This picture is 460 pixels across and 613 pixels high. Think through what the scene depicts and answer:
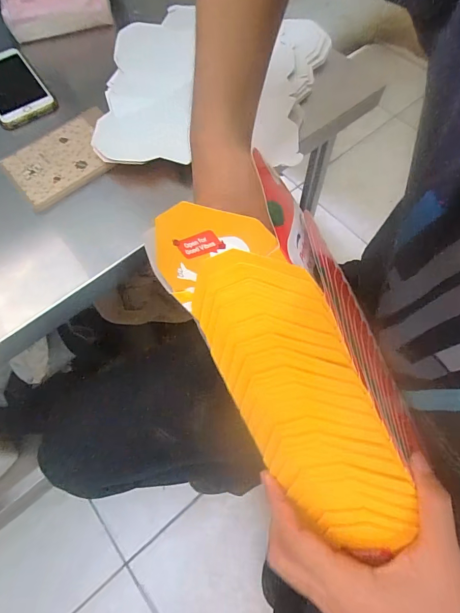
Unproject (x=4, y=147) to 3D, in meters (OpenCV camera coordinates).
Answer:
(-0.454, -0.322, 0.727)

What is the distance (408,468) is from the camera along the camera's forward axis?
0.253 meters

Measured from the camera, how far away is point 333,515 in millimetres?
268

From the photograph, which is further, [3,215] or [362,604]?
[3,215]

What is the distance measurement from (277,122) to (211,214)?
280 mm

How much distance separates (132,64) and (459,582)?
2.089ft

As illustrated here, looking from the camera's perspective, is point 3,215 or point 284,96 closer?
point 284,96

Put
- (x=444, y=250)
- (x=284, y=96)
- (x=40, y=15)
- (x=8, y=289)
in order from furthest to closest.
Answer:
(x=8, y=289) > (x=40, y=15) > (x=284, y=96) > (x=444, y=250)

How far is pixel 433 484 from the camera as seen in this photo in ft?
0.817

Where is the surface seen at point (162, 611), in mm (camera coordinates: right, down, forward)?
(-170, 768, 993)

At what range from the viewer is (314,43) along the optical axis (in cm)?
51.6

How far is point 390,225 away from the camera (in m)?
0.412

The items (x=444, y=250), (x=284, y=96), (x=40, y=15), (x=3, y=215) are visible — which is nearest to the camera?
(x=444, y=250)

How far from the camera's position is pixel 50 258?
0.974 metres

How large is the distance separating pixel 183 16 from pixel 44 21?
0.220 metres

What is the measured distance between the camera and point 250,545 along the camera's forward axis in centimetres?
102.2

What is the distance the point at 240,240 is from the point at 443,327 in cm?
16.9

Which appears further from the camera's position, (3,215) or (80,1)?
(3,215)

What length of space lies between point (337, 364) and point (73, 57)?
640mm

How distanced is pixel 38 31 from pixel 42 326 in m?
0.505

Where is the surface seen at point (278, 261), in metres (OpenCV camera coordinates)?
(0.030, -0.028, 0.224)

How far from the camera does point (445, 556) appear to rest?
237 millimetres

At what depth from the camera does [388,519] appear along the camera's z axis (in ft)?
0.839
